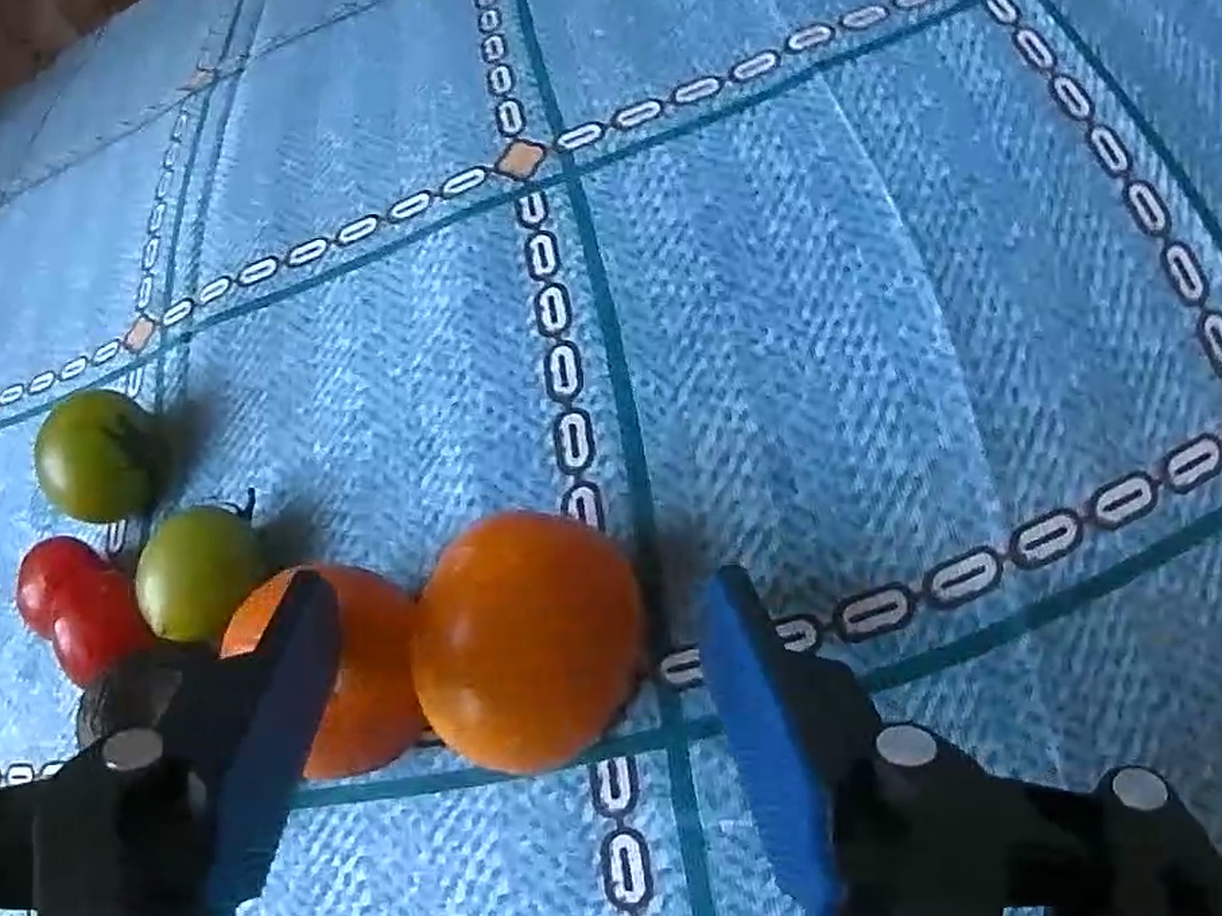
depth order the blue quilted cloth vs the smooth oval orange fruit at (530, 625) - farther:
the blue quilted cloth
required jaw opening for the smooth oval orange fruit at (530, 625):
3.5cm
